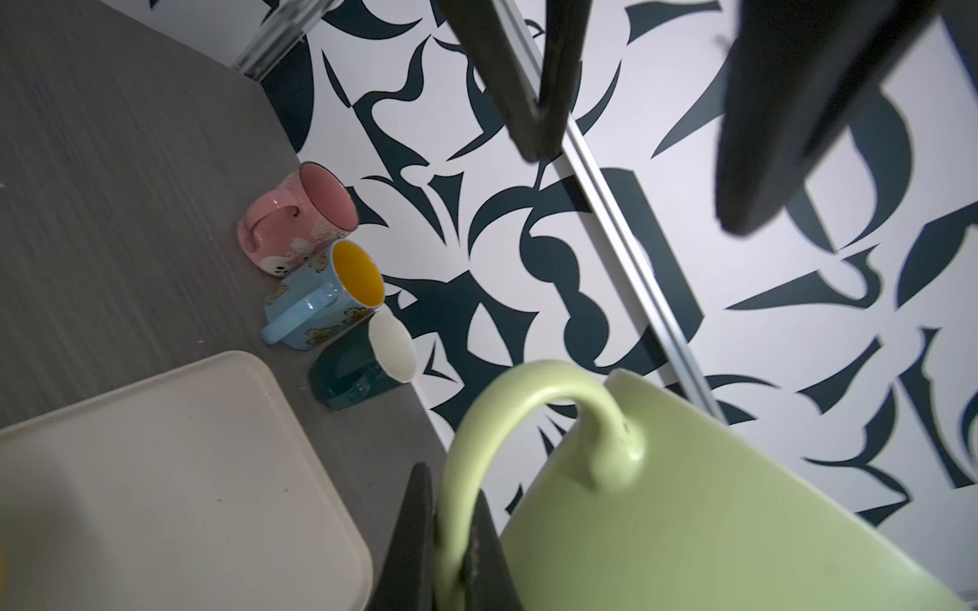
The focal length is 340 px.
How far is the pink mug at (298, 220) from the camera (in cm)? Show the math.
Physical span ≈ 13.7 cm
Edge pixels: (250, 259), (342, 185)
Span in pixels = √((342 - 250)² + (259 - 185)²) = 118 px
Depth = focal length · physical span / span in pixels = 340 · 13.7 / 118 = 39.5 cm
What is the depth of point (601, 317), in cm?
55.2
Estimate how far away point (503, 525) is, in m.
0.649
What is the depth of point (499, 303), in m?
0.591
